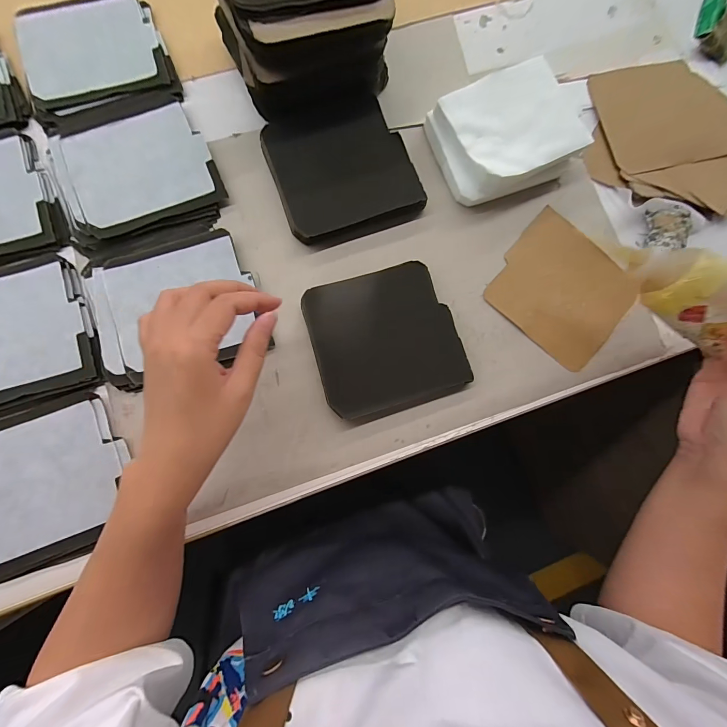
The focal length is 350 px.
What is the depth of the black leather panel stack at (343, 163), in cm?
36.3
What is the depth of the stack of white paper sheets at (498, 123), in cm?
36.4
